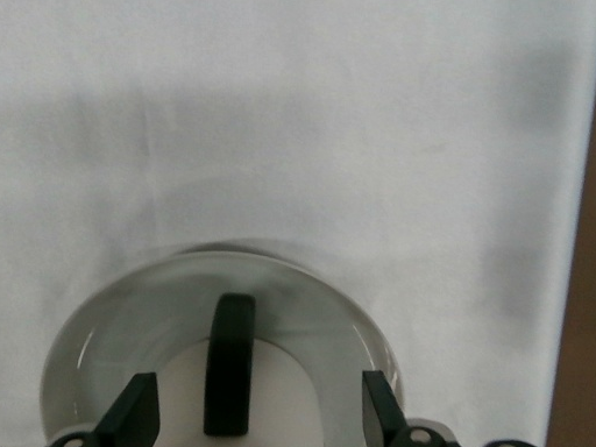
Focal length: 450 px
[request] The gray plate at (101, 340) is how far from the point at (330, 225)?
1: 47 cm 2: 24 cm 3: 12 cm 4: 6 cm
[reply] 3
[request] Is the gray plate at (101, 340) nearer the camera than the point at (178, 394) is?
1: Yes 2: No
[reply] 2
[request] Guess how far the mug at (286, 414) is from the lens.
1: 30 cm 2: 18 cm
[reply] 2
